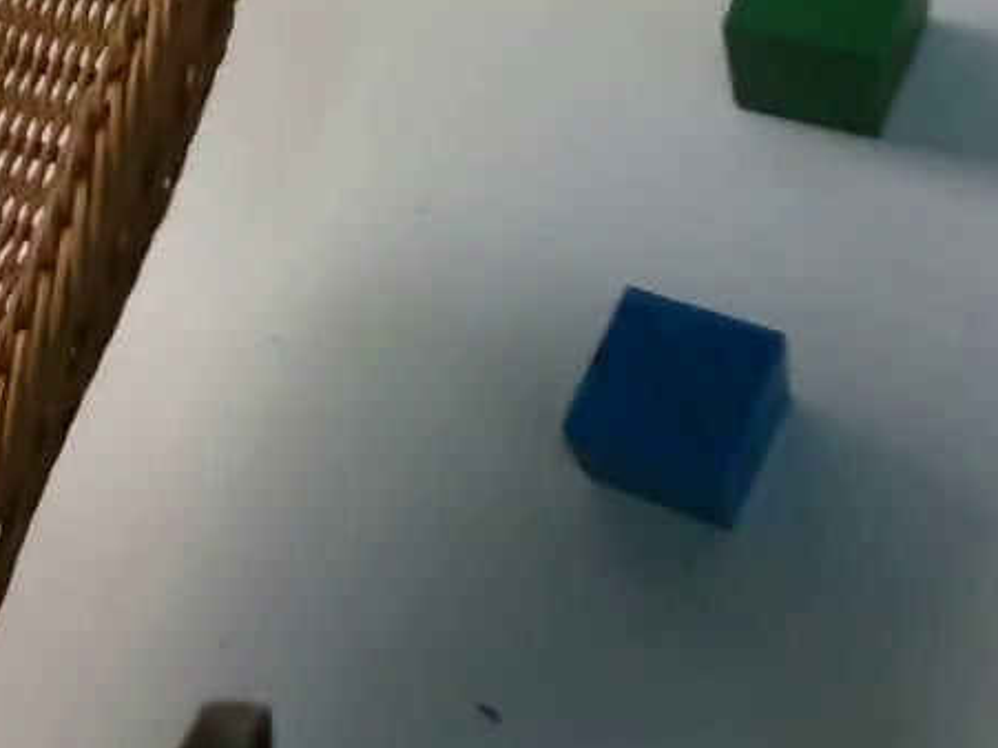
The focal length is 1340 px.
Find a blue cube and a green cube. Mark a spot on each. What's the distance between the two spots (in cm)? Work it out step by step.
Blue cube: at (678, 403), depth ≈ 39.6 cm
Green cube: at (830, 12), depth ≈ 42.6 cm
Gap in the image plane ≈ 13.5 cm
Depth gap = 42.6 − 39.6 = 3.0 cm
Distance = √(gap in the image plane² + depth gap²) = √(13.5² + 3.0²) = 13.8 cm
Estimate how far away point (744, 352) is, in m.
0.395
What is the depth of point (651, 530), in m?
0.438
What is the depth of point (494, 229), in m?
0.496
